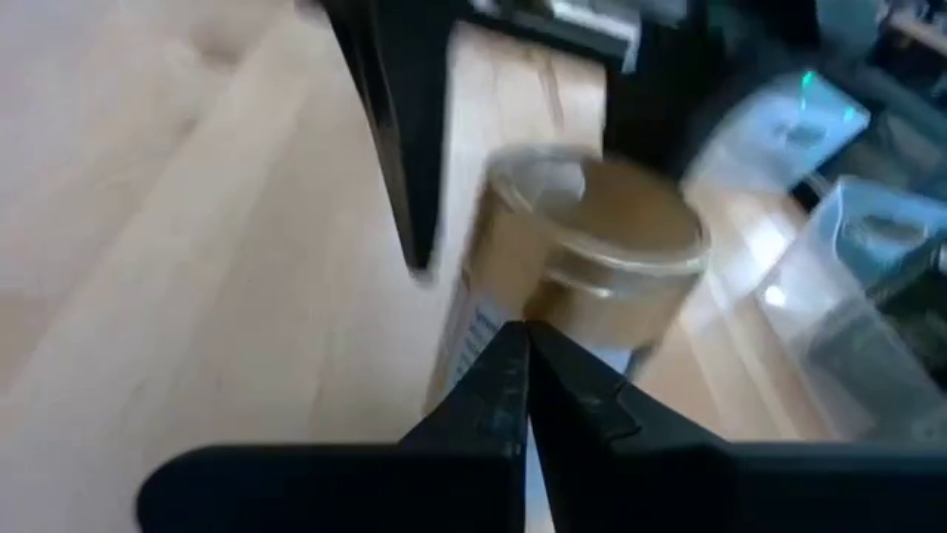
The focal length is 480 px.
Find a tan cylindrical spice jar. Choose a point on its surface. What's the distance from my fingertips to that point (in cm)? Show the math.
Where the fingertips would meet: pixel (520, 351), depth ≈ 10.9 cm
Tan cylindrical spice jar: pixel (589, 245), depth ≈ 9.6 cm
Ahead = object depth - fingertip depth = 9.6 - 10.9 = -1.3 cm
Right of the fingertips ≈ 1.3 cm
Down from the fingertips ≈ -2.4 cm
Total distance = √(ahead² + right² + down²) = √((-1.3)² + 1.3² + (-2.4)²) = 3.0 cm
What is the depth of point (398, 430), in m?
0.181
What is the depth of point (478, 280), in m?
0.111
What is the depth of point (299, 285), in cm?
21.6
